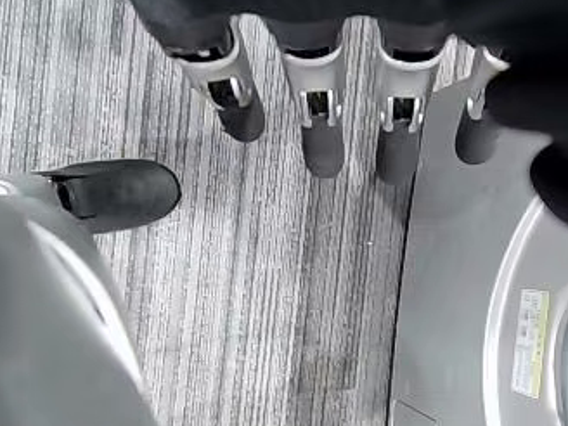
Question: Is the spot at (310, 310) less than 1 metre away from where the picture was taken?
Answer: Yes

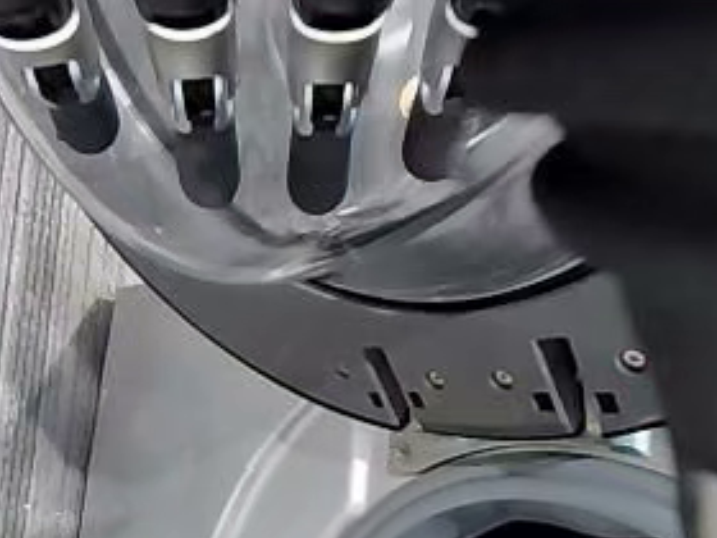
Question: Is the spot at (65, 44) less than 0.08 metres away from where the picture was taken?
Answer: No

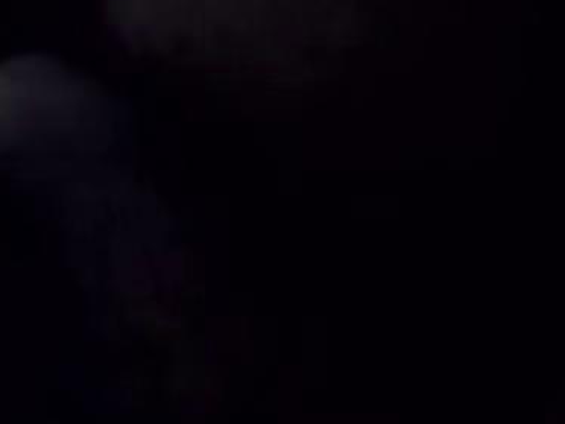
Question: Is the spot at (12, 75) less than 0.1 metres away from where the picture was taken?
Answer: Yes

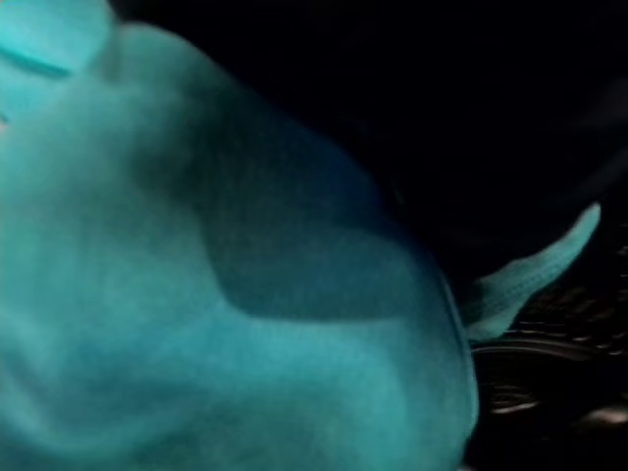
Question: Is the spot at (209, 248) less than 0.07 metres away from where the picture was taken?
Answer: No

